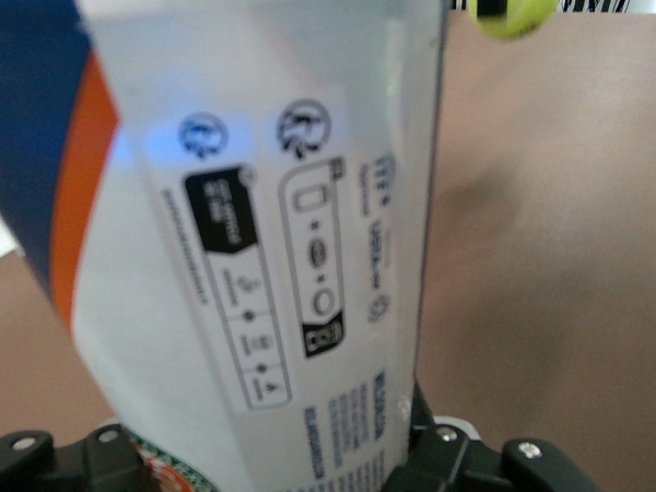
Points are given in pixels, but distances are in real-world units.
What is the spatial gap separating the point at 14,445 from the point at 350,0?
0.407ft

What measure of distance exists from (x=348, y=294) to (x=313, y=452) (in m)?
0.03

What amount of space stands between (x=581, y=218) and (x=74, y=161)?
1.293ft

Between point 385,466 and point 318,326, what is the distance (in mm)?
48

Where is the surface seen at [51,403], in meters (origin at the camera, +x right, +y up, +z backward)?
(-0.171, -0.098, -0.261)

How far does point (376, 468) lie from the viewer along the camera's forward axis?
0.09 meters

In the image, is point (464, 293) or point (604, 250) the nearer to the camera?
point (464, 293)

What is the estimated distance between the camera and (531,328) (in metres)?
0.27

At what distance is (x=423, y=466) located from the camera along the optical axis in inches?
3.72

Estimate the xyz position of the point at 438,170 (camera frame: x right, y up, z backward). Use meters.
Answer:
(0.117, 0.080, -0.447)

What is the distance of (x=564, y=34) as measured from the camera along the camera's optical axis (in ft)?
2.68

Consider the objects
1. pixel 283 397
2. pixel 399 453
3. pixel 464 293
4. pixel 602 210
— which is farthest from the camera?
pixel 602 210

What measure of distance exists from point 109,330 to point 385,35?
5.5cm

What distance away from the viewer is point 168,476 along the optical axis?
3.25 inches

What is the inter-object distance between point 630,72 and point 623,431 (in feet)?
2.00

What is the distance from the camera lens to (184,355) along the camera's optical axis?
6.3 cm

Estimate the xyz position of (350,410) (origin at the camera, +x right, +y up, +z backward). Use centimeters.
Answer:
(0.4, -2.9, -7.6)

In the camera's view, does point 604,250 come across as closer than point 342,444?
No

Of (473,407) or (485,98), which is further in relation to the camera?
(485,98)

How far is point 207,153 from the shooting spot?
48 mm

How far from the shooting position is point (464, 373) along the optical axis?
250 millimetres

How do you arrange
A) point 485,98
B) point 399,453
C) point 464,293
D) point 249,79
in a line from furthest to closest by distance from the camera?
point 485,98
point 464,293
point 399,453
point 249,79

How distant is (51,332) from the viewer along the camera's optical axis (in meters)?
0.31
